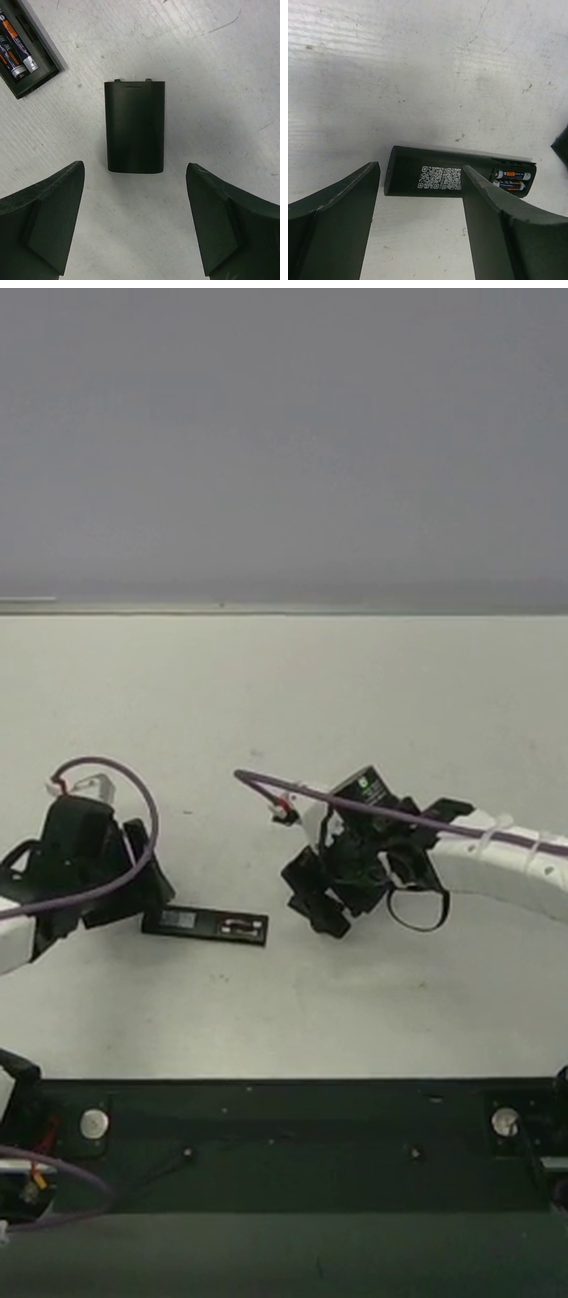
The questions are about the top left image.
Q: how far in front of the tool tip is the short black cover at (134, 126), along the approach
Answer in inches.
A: 0.8
